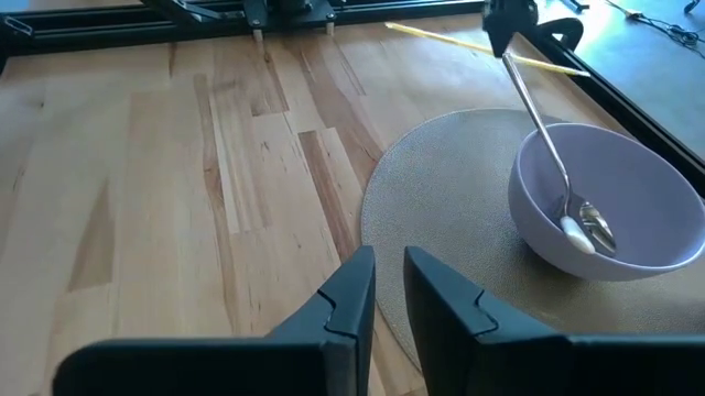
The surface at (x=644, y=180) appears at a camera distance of 32 centimetres.
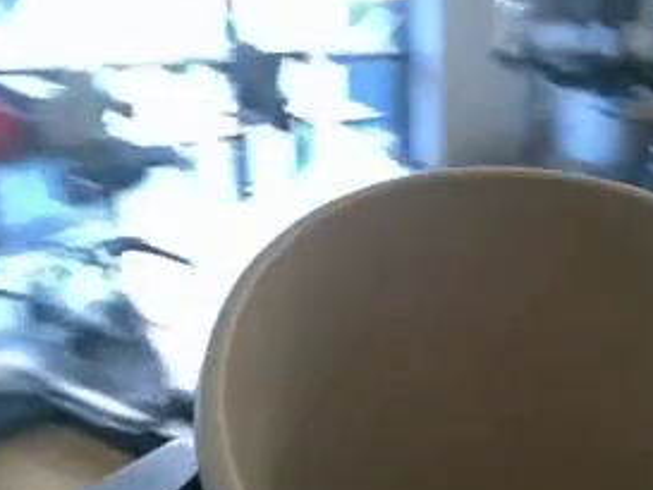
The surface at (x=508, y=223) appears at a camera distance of 12 centimetres.
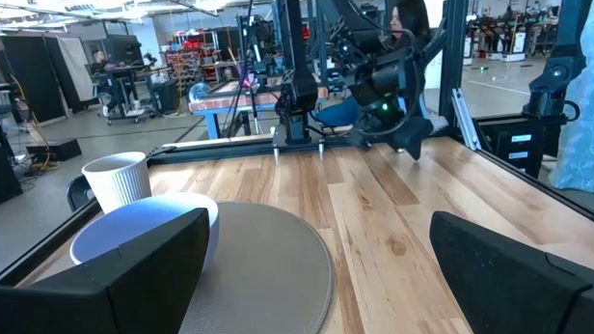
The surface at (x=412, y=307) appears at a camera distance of 29 centimetres.
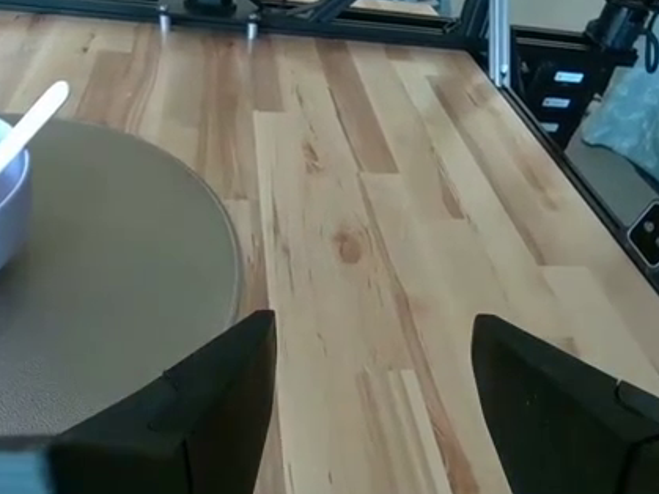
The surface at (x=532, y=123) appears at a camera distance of 62 centimetres.
